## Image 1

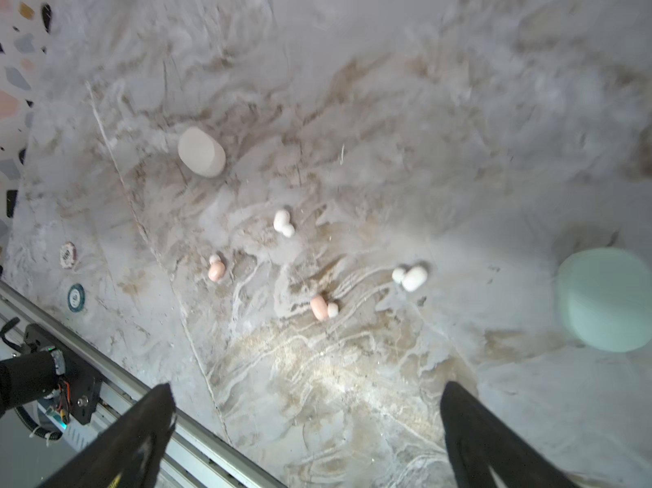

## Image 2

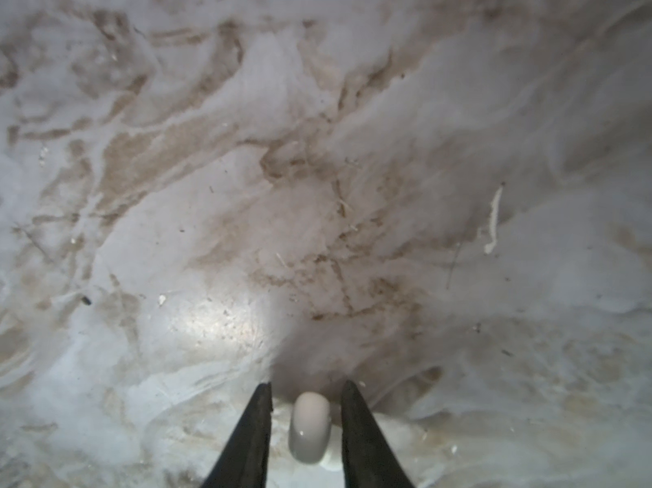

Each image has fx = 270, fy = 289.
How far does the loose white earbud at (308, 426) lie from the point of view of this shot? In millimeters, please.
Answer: 89
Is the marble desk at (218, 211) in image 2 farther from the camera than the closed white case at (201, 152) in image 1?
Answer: No.
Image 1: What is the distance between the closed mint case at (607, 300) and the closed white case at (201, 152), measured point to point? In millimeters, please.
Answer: 356
